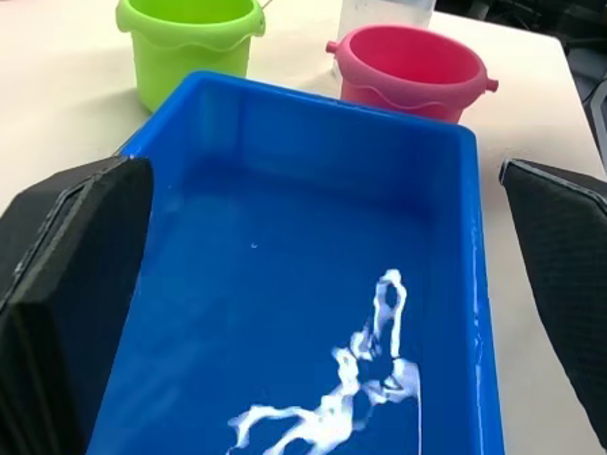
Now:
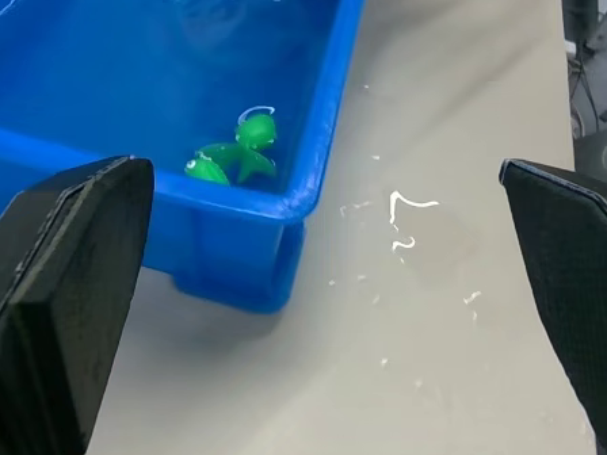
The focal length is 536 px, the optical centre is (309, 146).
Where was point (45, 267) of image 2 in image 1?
on the gripper
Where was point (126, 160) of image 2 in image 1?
on the gripper
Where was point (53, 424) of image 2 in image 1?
on the gripper
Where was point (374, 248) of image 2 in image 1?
out of view
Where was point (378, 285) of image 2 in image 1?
out of view
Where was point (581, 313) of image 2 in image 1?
on the gripper
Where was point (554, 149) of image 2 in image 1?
out of view
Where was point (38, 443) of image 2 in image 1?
on the gripper
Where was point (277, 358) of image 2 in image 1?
out of view
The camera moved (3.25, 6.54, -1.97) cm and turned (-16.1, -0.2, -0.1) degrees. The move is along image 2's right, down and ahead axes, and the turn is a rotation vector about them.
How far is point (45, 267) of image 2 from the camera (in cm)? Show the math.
Same point in image 1: it moves with the camera, so can't triangulate
Depth ≈ 6.0 cm
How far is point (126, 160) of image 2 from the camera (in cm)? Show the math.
Same point in image 1: it moves with the camera, so can't triangulate
Depth ≈ 9.0 cm
